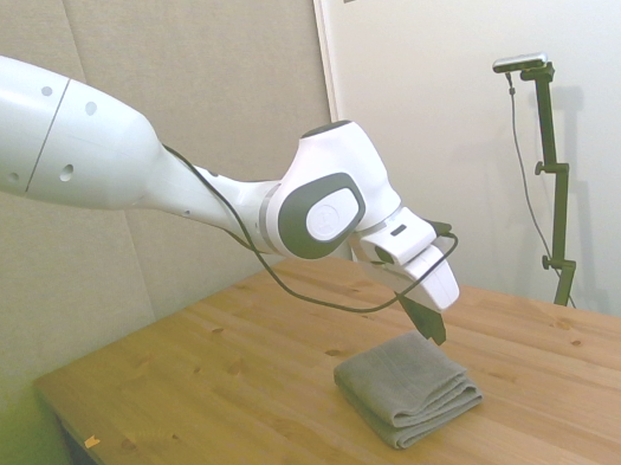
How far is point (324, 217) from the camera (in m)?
0.511
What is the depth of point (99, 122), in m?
0.385
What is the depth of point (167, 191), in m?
0.515
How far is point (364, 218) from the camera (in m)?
0.569
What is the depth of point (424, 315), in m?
0.642
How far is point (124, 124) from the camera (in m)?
0.401
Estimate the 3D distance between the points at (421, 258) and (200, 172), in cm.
28.1
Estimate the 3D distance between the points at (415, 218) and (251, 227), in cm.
20.1
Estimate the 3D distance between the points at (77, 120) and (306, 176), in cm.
22.4
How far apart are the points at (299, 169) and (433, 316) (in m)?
0.283
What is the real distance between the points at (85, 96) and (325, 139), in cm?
24.0
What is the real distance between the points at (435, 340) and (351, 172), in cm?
28.2
